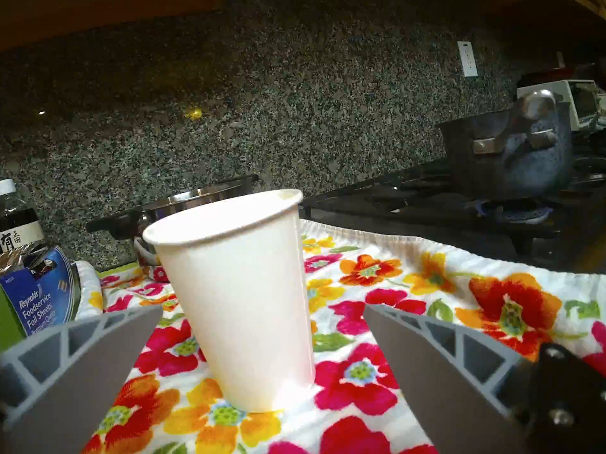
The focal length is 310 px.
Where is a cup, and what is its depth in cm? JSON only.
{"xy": [229, 254], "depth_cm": 12.7}
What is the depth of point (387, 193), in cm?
52.9
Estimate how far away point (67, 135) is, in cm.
53.5
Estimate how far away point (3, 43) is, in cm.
45.2
